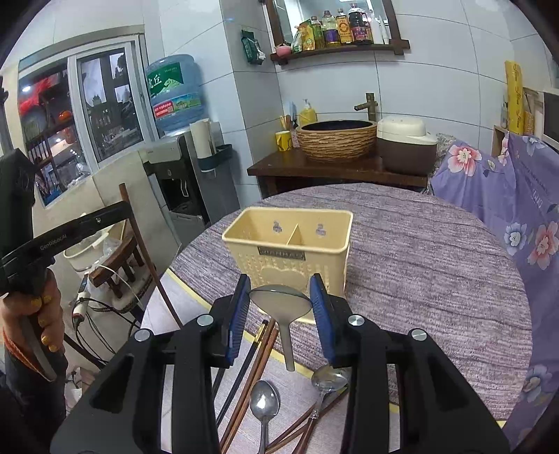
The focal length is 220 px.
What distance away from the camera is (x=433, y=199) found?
476 millimetres

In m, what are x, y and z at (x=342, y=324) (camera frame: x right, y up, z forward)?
(0.024, -0.039, 0.075)

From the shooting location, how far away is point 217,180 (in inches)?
41.66

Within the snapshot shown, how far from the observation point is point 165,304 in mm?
364

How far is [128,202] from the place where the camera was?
0.178 meters

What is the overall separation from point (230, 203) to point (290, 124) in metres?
0.585

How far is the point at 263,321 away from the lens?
0.306 meters

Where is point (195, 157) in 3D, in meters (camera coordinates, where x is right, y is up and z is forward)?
(-0.387, 0.311, 0.900)

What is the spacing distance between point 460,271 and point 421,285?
0.317 feet

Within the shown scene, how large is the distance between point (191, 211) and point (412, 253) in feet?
3.342

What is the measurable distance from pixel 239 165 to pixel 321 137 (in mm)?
493

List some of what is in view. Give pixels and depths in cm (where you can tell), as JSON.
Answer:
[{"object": "water dispenser", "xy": [175, 140]}, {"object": "woven basin", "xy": [337, 140], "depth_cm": 76.0}, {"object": "basket", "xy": [290, 244]}, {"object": "large metal spoon", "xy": [281, 302], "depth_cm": 12.1}, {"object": "purple-grey cloth", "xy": [419, 265], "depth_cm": 32.8}, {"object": "rice cooker", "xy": [407, 143], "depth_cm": 57.9}]

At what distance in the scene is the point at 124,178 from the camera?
34.97 inches

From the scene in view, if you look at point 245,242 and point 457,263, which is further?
point 457,263

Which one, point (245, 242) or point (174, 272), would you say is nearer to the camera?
point (245, 242)

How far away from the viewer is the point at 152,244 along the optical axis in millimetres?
1087

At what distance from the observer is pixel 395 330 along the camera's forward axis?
247mm

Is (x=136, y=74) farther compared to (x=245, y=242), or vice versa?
(x=136, y=74)
